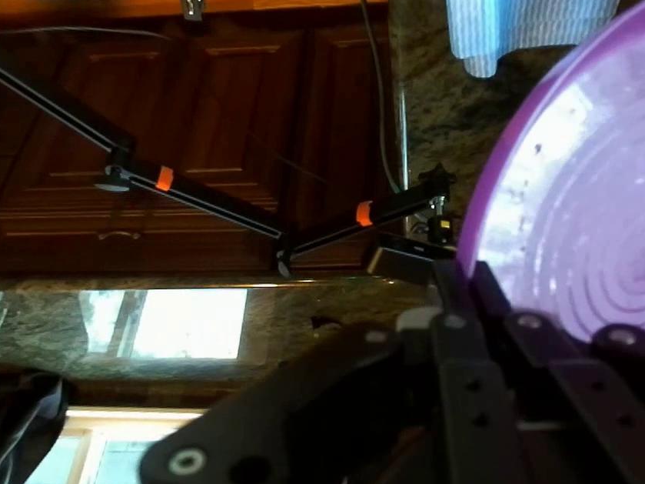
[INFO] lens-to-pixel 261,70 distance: 1.45m
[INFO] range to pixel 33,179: 1.35m
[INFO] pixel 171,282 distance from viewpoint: 1.13m
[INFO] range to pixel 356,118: 1.32m
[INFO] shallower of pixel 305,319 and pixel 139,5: Pixel 305,319
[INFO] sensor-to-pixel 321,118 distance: 1.33m
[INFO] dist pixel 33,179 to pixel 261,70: 0.60m
